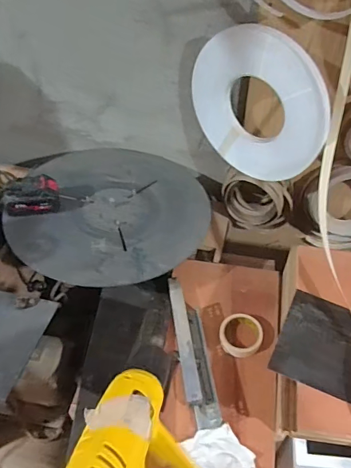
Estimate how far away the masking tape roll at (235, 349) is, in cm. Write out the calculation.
Edges: (218, 335), (263, 335)
Real size ~ 10.1 cm
Apparent size = 263 - 218 = 45 px
Focal length ~ 410 px
Depth = focal length * real size / apparent size = 410 * 10.1 / 45 = 92.0 cm
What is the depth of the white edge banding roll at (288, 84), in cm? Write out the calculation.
Edges: (260, 24), (260, 180)
Real size ~ 36.3 cm
Apparent size = 180 - 24 = 156 px
Depth = focal length * real size / apparent size = 410 * 36.3 / 156 = 95.4 cm
